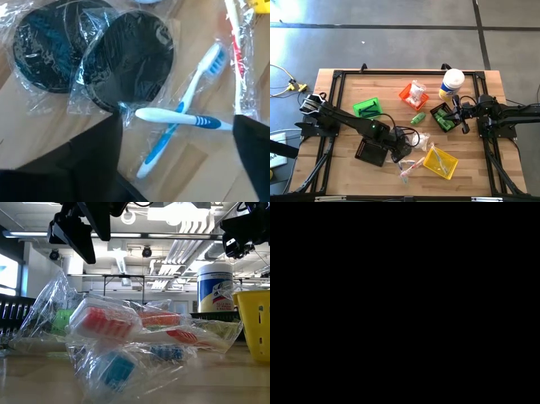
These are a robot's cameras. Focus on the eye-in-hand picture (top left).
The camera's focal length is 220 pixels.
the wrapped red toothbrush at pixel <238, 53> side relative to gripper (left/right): Right
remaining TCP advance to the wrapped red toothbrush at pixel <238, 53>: 0.127 m
